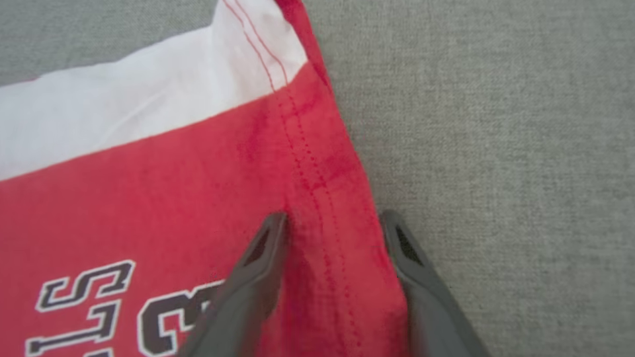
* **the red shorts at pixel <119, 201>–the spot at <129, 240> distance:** 1.7cm
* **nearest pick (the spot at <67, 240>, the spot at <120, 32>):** the spot at <67, 240>
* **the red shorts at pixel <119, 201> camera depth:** 11.8cm
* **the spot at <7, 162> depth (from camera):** 13.4cm
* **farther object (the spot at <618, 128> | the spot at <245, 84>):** the spot at <245, 84>
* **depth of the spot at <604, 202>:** 8.0cm
